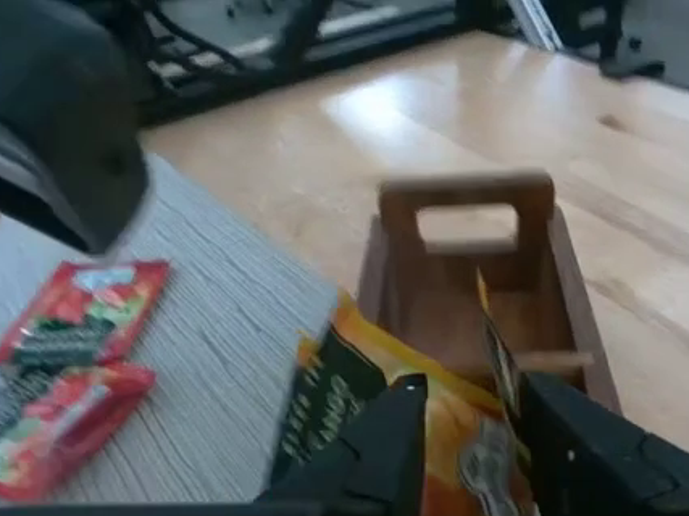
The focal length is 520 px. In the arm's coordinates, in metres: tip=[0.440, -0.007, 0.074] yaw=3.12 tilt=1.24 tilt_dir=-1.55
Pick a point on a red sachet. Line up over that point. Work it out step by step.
Red sachet: pixel (39, 426)
Where the gripper would land: (471, 434)
Error right in the picture: about -0.168 m
Error up in the picture: about 0.051 m
Picture right, in the arm's axes = (cos(yaw), sin(yaw)) = (cos(3.12), sin(3.12)) = (-1.000, 0.022)
Picture up, in the arm's axes = (-sin(yaw), cos(yaw)) = (-0.022, -1.000)
Move = error right * picture right + error up * picture up = -0.168 * (-1.000, 0.022) + 0.051 * (-0.022, -1.000) = (0.167, -0.055) m
Goal = tip + move = (0.440, -0.007) + (0.167, -0.055) = (0.607, -0.062) m
Length of the move = sqrt(0.167^2 + (-0.055)^2) = 0.176 m
Lined up already (within 0.02 m)? 0.176 >= 0.02, so no
